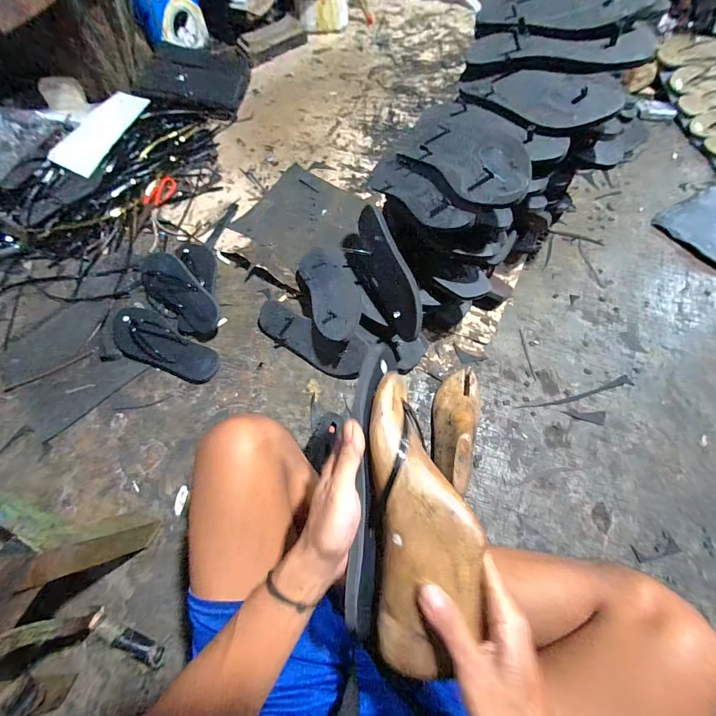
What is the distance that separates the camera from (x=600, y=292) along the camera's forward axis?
0.751 meters

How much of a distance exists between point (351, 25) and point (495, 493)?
1.600m

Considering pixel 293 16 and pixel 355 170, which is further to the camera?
pixel 293 16

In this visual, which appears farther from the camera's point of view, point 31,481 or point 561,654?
point 31,481

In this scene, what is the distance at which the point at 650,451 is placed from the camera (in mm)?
602

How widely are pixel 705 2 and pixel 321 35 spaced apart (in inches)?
51.59

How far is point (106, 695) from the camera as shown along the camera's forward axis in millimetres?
491

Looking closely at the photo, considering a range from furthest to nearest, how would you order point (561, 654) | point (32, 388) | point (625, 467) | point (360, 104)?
1. point (360, 104)
2. point (32, 388)
3. point (625, 467)
4. point (561, 654)

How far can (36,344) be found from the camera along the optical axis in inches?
28.83

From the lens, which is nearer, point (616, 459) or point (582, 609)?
point (582, 609)

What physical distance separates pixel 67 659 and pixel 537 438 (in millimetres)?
836

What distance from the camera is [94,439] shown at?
0.637 metres

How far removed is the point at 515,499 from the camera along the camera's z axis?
0.578 metres

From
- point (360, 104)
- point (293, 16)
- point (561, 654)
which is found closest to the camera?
point (561, 654)

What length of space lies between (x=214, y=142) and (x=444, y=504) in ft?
3.715

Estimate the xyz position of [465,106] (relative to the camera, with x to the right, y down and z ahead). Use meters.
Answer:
(0.182, -0.427, 0.568)

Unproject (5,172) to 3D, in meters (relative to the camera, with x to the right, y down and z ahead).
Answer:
(-0.910, -0.479, 0.863)

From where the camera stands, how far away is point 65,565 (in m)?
0.411

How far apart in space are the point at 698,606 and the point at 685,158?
108.4 cm

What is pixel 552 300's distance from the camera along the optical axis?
743 millimetres

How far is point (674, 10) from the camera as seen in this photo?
121.9cm

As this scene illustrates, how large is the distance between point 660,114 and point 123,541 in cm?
163.1

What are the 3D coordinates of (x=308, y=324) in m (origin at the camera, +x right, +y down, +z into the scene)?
(-0.100, -0.068, 0.676)
